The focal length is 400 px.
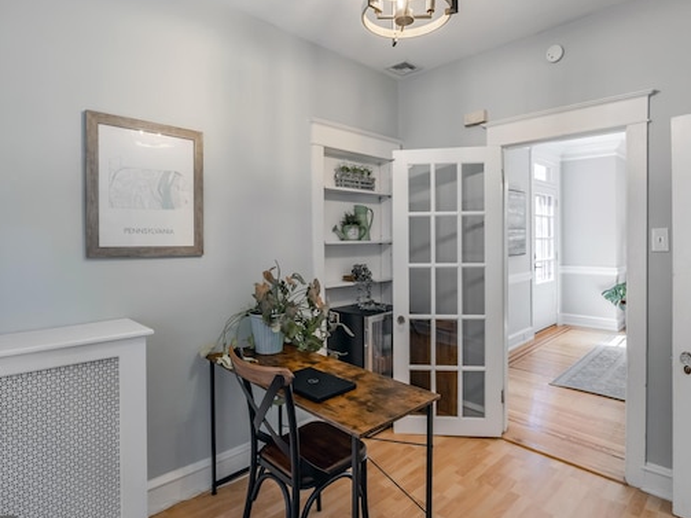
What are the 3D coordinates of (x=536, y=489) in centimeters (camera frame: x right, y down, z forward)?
(110, 132, 226)

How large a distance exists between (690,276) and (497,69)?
1.81 metres

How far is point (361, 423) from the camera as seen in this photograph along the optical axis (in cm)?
134

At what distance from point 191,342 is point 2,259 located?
920 millimetres

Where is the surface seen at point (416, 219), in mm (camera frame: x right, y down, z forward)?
(538, -299, 2957)

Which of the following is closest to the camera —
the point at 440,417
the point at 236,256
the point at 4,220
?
the point at 4,220

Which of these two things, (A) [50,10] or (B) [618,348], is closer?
(A) [50,10]

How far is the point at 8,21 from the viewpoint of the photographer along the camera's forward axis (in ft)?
5.62

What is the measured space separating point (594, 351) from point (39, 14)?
5.85 meters

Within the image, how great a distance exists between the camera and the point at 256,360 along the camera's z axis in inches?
81.2

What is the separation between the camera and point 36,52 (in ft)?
5.83

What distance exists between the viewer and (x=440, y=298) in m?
2.93

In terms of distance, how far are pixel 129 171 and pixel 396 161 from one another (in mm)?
1757

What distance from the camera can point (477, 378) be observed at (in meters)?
2.91

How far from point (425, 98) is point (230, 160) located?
5.77 feet

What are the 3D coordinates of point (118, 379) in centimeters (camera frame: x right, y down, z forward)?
(-94, 50, 171)

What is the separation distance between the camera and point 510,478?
237cm

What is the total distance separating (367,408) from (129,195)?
154 cm

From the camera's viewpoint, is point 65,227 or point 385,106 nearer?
point 65,227

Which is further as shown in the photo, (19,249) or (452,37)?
(452,37)

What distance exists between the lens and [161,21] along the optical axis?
211 centimetres

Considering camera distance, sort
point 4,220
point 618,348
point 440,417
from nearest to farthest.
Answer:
point 4,220 → point 440,417 → point 618,348

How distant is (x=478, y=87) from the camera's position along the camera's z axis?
2912mm
